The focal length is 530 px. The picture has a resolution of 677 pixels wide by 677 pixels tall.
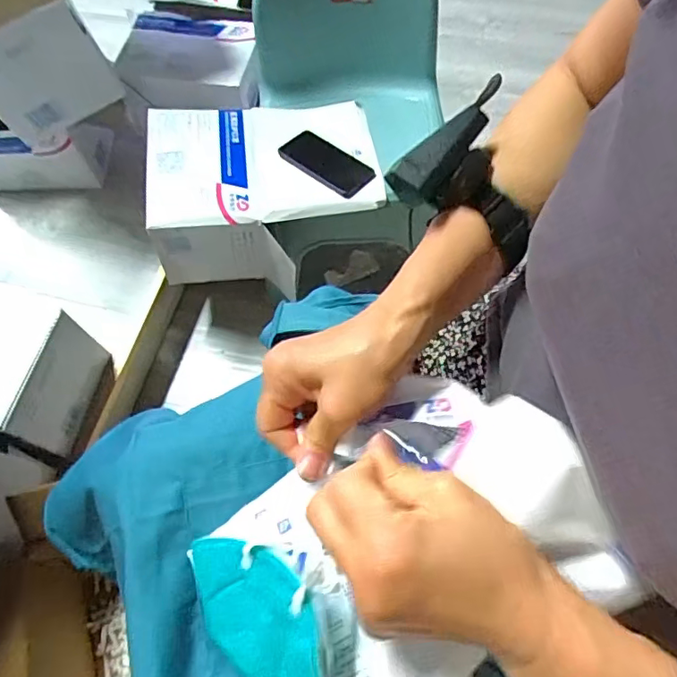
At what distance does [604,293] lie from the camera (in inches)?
8.48

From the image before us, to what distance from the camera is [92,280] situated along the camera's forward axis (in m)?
0.977

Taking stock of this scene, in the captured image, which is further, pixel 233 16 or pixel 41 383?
pixel 233 16

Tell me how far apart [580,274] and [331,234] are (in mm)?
684

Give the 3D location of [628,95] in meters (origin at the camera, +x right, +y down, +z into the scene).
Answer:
(0.118, -0.099, 0.213)

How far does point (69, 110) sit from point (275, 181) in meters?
0.354

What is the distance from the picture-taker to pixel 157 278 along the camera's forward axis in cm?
96.9

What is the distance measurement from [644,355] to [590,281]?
0.036 m

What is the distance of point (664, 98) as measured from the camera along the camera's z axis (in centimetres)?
19.5

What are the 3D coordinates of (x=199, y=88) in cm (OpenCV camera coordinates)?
(-24.2, -43.7, 92.5)

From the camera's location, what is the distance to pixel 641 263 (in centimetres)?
20.1

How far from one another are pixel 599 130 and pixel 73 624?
975 millimetres

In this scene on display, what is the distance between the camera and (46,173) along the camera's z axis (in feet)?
3.246

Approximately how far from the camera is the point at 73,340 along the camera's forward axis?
79.6 cm

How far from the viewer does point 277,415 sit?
34.3cm

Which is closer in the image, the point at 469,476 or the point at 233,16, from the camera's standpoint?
the point at 469,476

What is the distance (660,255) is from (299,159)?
725 mm

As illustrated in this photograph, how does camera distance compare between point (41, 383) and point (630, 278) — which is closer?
point (630, 278)

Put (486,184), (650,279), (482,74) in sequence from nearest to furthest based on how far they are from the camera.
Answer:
(650,279), (486,184), (482,74)

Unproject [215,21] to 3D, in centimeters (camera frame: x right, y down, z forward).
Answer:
(-22.2, -57.4, 95.6)

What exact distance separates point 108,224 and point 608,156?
0.973 meters

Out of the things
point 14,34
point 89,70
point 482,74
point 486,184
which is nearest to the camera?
point 486,184

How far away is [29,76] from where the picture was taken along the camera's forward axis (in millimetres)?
770
